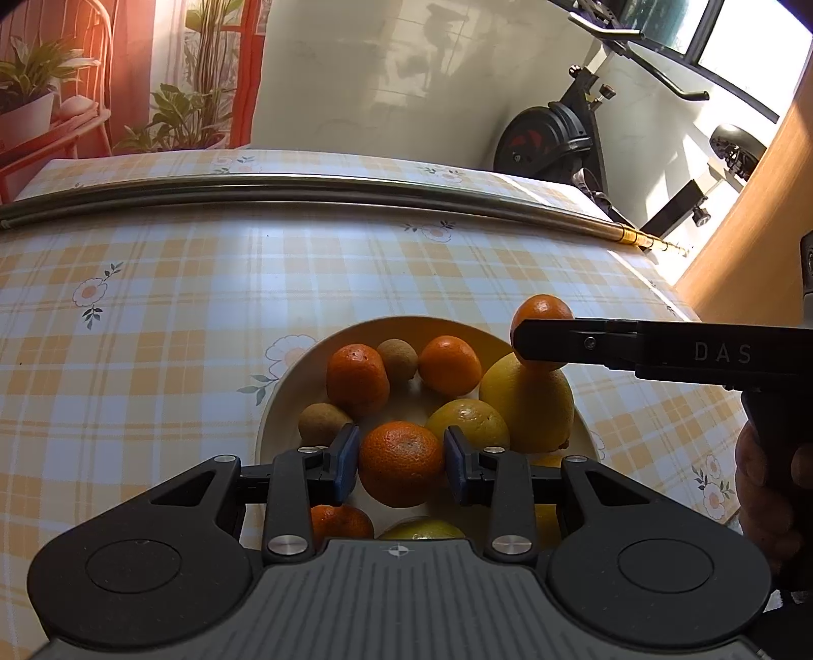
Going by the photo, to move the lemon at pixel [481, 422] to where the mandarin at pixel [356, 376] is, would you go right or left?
left
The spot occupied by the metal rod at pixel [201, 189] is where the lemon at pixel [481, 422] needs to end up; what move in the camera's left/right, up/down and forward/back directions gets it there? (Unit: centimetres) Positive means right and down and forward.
-22.2, -18.1, 11.3
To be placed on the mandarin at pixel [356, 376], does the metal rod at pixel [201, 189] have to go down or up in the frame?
down
